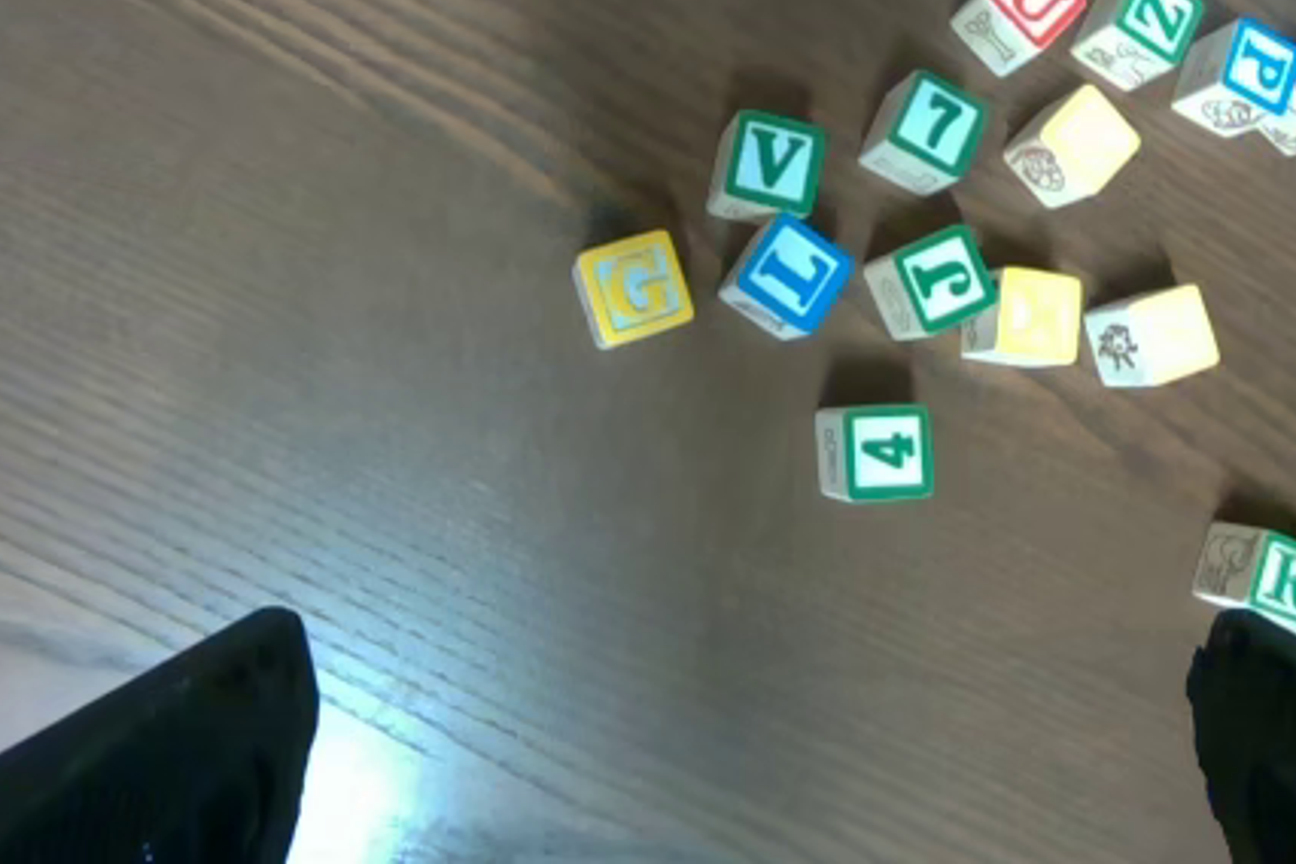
Question: To approach the yellow cube located at (1020,333), should a gripper at the image's centre head right or left in the picture?
A) left
B) right
Answer: B

Question: Would moving the blue-lettered cube located at (783,287) leftward in the camera view bring it horizontally closer to the yellow cube located at (1020,333)?
A) no
B) yes
Answer: A

Question: With x counting up from the image's left edge, would assigning the block located at (1075,147)'s x to the blue-lettered cube located at (783,287) by mistake give an x that is too large or too small?
A) too large
B) too small
Answer: A

Question: If the block located at (1075,147) gets towed away from the middle of the image, which side goes first, left or right?
A) left
B) right
Answer: B

